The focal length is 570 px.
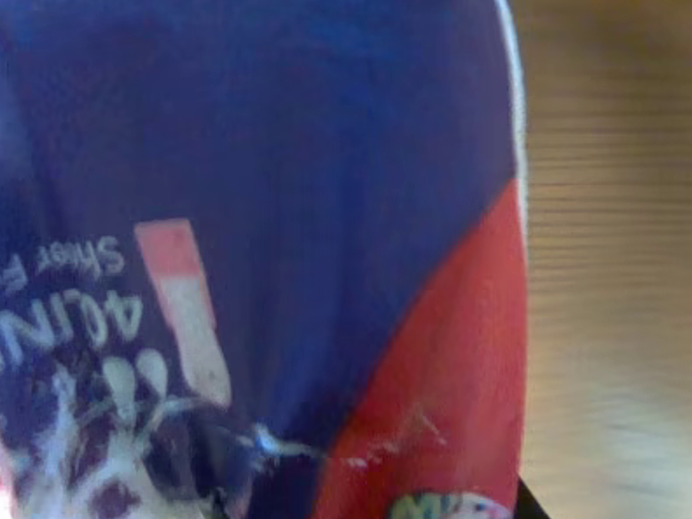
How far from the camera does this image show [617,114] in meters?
0.168

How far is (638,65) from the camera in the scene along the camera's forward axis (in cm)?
16.5

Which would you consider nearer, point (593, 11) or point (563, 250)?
point (593, 11)

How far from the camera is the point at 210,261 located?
0.149 metres

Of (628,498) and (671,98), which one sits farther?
(628,498)

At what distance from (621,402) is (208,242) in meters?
0.162

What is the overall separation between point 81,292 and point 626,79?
6.41 inches

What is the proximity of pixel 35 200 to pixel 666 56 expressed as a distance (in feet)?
0.591

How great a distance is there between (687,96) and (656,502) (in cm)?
16.9

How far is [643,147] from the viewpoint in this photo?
0.573 feet

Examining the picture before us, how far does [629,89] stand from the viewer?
0.547ft

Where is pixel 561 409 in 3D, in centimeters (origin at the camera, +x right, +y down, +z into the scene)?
(7.7, 5.4, 20.0)

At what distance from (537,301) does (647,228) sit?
0.046 metres

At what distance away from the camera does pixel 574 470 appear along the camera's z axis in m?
0.213

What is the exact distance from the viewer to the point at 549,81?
0.517ft

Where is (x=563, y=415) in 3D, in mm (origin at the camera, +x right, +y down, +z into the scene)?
(79, 56, 201)

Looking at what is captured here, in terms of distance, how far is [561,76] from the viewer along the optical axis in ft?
0.519

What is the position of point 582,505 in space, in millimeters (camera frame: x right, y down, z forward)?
(94, 98, 221)

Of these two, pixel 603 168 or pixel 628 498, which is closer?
pixel 603 168

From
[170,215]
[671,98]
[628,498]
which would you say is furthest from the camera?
[628,498]

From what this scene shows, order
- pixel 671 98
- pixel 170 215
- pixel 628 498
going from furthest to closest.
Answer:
pixel 628 498 > pixel 671 98 > pixel 170 215

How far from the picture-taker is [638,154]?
0.575 ft

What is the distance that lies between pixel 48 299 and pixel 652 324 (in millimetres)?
194
